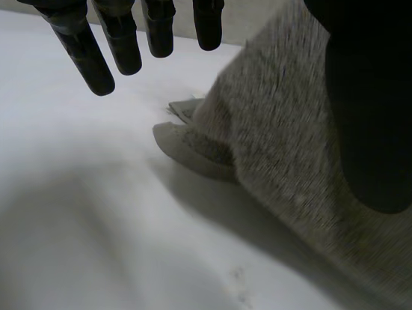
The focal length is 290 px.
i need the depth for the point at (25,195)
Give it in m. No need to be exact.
Approx. 0.19 meters.
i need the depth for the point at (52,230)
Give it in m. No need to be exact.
Approx. 0.17 meters.
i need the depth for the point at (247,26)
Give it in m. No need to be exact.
Approx. 0.89 meters.
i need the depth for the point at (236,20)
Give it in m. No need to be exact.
Approx. 0.85 meters.
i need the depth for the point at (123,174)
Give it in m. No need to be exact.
Approx. 0.23 meters.
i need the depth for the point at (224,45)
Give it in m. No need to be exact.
Approx. 0.84 meters.
